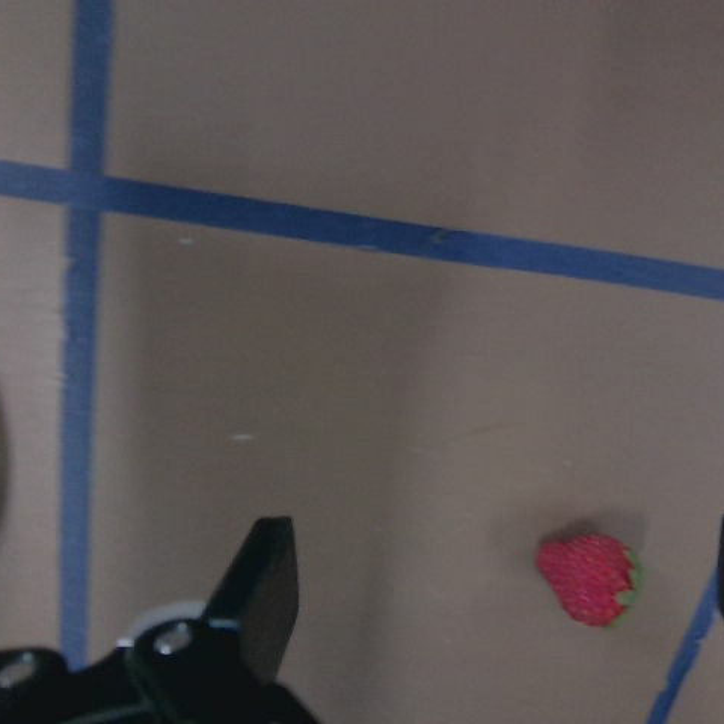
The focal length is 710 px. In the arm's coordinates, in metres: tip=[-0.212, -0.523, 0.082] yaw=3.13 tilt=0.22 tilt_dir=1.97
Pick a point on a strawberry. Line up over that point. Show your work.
Strawberry: at (590, 572)
Spot straight below the gripper: (471, 379)
Gap right in the image ≈ 0.043 m
Gap up in the image ≈ -0.079 m
Image right, in the arm's axes = (cos(yaw), sin(yaw)) = (cos(3.13), sin(3.13)) = (-1.000, 0.012)
Image up, in the arm's axes = (-sin(yaw), cos(yaw)) = (-0.012, -1.000)
Move = gap right × image right + gap up × image up = 0.043 × (-1.000, 0.012) + (-0.079) × (-0.012, -1.000) = (-0.042, 0.080) m
New position = tip + move = (-0.212, -0.523) + (-0.042, 0.080) = (-0.254, -0.443) m
Distance to move = √((-0.042)² + 0.080²) = 0.090 m
Already lined up (within 0.02 m)? 0.090 ≥ 0.02, so no
